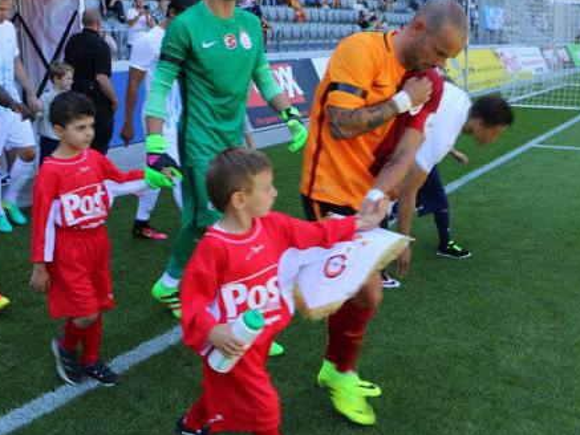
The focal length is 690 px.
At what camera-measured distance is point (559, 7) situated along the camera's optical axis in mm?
17903

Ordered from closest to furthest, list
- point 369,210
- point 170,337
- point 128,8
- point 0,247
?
point 369,210 < point 170,337 < point 0,247 < point 128,8

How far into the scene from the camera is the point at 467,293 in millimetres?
4810

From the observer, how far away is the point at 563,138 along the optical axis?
11354 millimetres

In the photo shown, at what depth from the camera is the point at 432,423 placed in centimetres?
319

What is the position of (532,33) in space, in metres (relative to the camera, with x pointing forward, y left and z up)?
(18.35, -6.64, 5.03)

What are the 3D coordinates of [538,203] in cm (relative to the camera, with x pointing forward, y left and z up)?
(726, -268, 15)

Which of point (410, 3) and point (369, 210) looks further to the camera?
point (410, 3)

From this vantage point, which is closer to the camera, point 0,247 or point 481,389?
point 481,389

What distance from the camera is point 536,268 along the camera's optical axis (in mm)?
5310

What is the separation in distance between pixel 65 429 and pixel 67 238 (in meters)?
0.88

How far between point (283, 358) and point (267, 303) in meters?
1.34

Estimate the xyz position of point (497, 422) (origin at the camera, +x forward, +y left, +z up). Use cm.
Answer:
(318, -97, -96)

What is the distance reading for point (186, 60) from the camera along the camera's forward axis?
3838 mm

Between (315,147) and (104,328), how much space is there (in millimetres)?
2023

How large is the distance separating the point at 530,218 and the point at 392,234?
14.9 feet

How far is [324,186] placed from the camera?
10.1 ft

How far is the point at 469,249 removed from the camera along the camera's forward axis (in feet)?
18.9

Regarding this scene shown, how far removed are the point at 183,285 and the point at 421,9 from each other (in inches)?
56.0

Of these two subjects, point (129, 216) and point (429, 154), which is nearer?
point (429, 154)

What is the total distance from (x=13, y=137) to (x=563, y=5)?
15782 mm

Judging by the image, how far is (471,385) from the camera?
353cm

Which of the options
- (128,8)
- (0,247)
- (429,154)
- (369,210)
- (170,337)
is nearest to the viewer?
(369,210)
